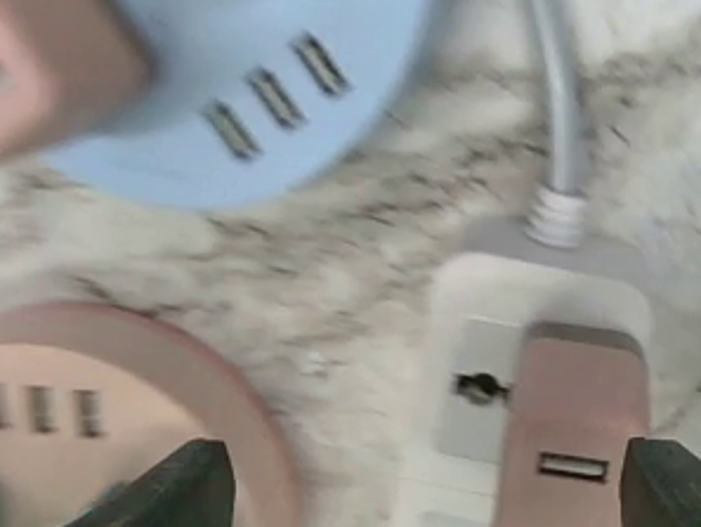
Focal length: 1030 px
Which one is closer to the lens, the surface at (x=86, y=464) or the surface at (x=560, y=343), in this image? Use a full sentence. Out of the surface at (x=86, y=464) and the surface at (x=560, y=343), closest to the camera is the surface at (x=560, y=343).
Which one is closer to the lens, the surface at (x=348, y=180) or the surface at (x=286, y=60), in this image? Use a full sentence. Out of the surface at (x=348, y=180) and the surface at (x=286, y=60), closest to the camera is the surface at (x=286, y=60).
Along the viewing direction, how far away is the surface at (x=159, y=400)? Use a full sentence. The camera is separated from the surface at (x=159, y=400) by 243 millimetres.
Range to the surface at (x=256, y=178)? Use a full sentence. In this image, the depth of the surface at (x=256, y=178) is roughly 223 millimetres.
